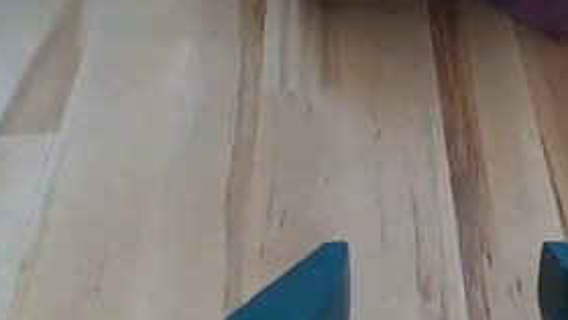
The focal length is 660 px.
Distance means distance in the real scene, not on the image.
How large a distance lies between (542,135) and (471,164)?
0.125 ft

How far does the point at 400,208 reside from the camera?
0.922 ft

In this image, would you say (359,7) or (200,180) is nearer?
(200,180)

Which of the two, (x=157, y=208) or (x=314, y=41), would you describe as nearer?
(x=157, y=208)

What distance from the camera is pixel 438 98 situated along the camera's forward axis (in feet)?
1.031

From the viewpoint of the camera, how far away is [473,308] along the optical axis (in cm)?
24.8

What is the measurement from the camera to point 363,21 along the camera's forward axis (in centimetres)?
35.4

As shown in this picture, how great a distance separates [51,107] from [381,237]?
180 mm

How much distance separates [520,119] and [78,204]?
8.04 inches

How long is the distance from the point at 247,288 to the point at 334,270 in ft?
0.600

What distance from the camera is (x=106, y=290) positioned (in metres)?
0.280

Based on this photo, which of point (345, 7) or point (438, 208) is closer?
point (438, 208)

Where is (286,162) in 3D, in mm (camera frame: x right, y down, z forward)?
(2, 1, 305)

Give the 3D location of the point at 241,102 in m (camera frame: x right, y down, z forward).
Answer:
(-0.019, -0.028, 0.331)

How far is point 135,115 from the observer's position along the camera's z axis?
0.335m

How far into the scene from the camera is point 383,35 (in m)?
0.345

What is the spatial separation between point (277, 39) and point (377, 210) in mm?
119

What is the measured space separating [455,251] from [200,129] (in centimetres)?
13.4

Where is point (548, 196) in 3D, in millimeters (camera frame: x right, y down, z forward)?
(115, 16, 273)

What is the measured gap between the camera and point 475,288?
253mm

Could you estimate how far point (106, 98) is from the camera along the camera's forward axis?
0.345m
